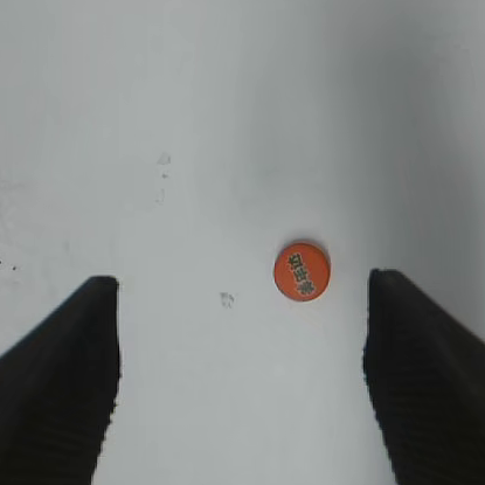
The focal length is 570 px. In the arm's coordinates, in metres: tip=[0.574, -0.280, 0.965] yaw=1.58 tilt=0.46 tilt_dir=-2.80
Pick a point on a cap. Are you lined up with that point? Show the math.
Cap: at (302, 271)
Going straight down, the gripper lands at: (291, 251)
Error right in the picture ≈ 0.006 m
Error up in the picture ≈ -0.010 m
Picture right, in the arm's axes = (cos(yaw), sin(yaw)) = (cos(1.58), sin(1.58)) = (-0.009, 1.000)
Picture up, in the arm's axes = (-sin(yaw), cos(yaw)) = (-1.000, -0.009)
Move = error right · picture right + error up · picture up = 0.006 · (-0.009, 1.000) + (-0.010) · (-1.000, -0.009) = (0.010, 0.006) m
Goal = tip + move = (0.574, -0.280) + (0.010, 0.006) = (0.584, -0.274) m
Length of the move = √(0.010² + 0.006²) = 0.012 m
Lined up (within 0.02 m)? 0.012 < 0.02, so yes
